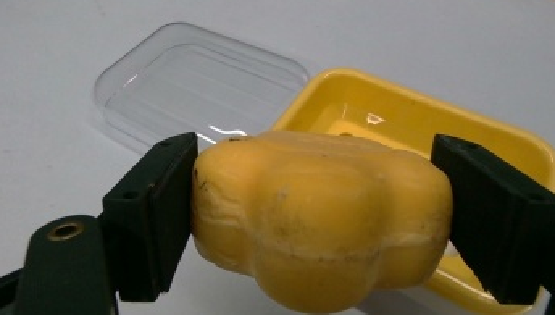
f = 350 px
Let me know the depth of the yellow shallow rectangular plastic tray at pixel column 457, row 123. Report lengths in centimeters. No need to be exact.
18
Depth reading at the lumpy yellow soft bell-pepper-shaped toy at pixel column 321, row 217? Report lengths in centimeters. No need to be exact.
7
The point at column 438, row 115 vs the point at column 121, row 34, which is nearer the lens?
point at column 438, row 115
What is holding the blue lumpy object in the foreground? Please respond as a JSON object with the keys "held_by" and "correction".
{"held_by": "a pair of dark gripper jaws", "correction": "The lumpy object is yellow, not blue."}
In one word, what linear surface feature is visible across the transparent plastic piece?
Ridges
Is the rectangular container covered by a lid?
No, the rectangular container is open at the top.
